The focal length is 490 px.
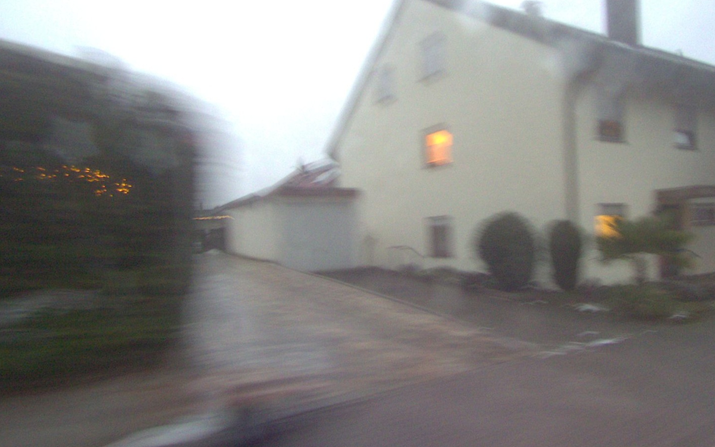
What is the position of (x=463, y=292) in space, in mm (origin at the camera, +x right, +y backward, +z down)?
(2428, -11037, 1517)

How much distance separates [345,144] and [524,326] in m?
15.2

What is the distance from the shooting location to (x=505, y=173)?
1321 centimetres

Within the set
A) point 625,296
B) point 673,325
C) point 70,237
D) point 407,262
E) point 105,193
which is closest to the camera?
point 70,237

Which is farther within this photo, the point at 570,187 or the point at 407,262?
the point at 407,262

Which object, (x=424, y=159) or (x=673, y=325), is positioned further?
(x=424, y=159)

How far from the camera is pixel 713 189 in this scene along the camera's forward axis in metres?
12.3

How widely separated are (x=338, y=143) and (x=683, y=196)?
1354 cm

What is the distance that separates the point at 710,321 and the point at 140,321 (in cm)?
887

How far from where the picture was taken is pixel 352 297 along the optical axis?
9.28 m

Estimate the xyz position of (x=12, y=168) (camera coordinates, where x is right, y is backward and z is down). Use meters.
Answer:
(-2.09, -3.13, -0.32)

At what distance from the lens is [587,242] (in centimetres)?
978

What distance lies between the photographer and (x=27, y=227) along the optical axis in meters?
3.15

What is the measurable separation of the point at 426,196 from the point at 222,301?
9133mm

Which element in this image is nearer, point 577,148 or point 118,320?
point 118,320

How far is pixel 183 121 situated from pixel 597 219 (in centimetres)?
1092

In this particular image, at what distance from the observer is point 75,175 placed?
341 centimetres

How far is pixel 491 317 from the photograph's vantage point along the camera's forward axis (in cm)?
824

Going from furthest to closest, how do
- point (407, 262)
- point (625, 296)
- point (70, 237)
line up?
1. point (407, 262)
2. point (625, 296)
3. point (70, 237)

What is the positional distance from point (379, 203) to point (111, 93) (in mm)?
16112

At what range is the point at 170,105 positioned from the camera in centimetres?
380

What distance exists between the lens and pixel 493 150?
536 inches

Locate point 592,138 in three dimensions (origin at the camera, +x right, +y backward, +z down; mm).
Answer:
(5830, -11958, -2026)
